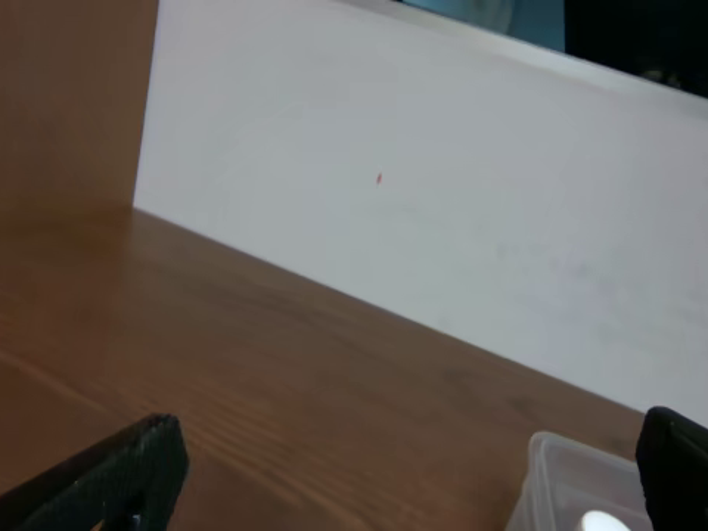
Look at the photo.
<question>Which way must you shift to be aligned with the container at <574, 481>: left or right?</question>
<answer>Should be right.</answer>
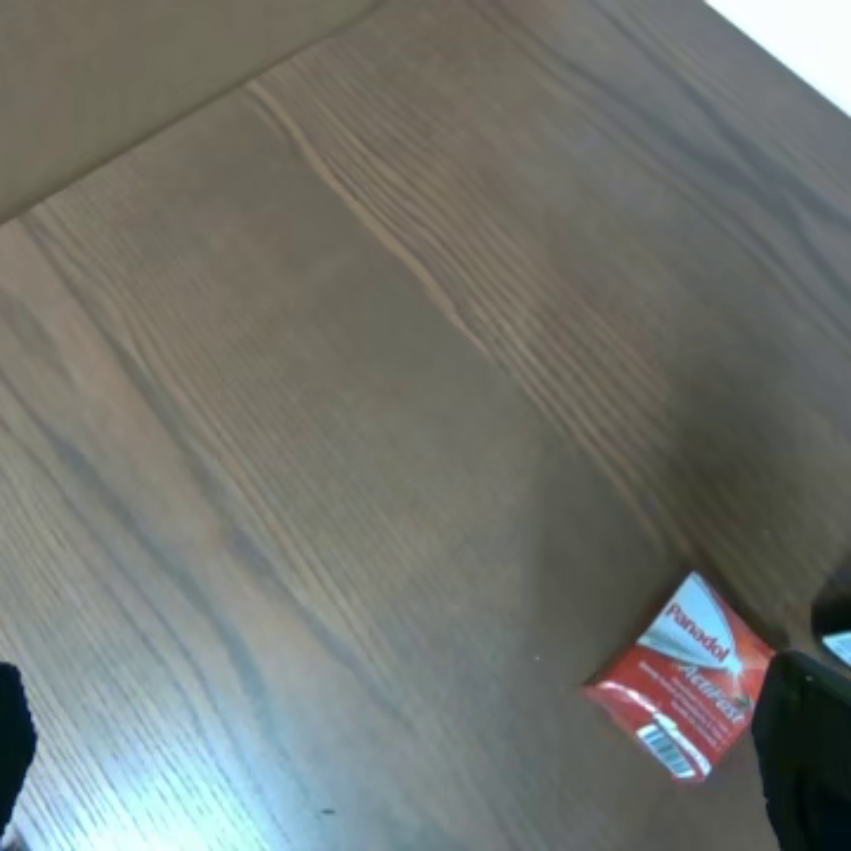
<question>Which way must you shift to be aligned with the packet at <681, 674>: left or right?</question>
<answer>Should be right.</answer>
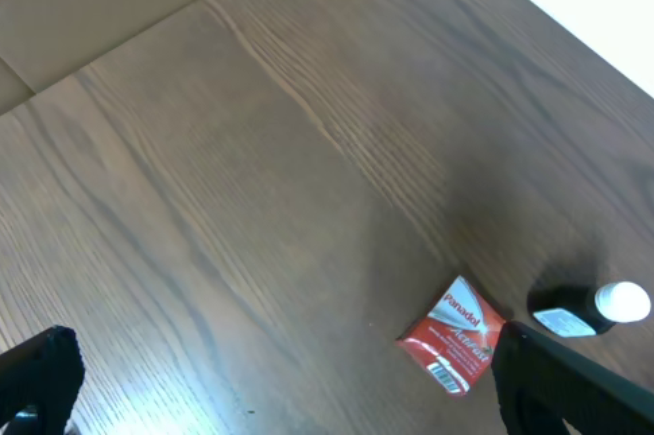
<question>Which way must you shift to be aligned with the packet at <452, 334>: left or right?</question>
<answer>Should be right.</answer>
